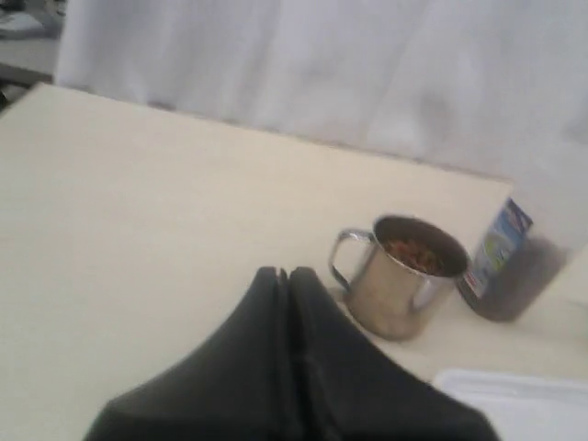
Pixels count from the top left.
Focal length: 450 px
Is the point at [286, 303] nearer to the point the photo was taken from than the point at [445, 267]?
(A) Yes
(B) No
-> (A)
camera distance: the point at [539, 347] less than the point at [168, 323]?
(A) Yes
(B) No
-> (B)
Measure how far the point at [356, 258] and the point at [79, 102] are from each other.
(A) 185 centimeters
(B) 68 centimeters
(C) 41 centimeters
(D) 112 centimeters
-> (C)
quick q: the point at [79, 102] under 30 centimeters from the cam?
(A) No
(B) Yes
-> (A)
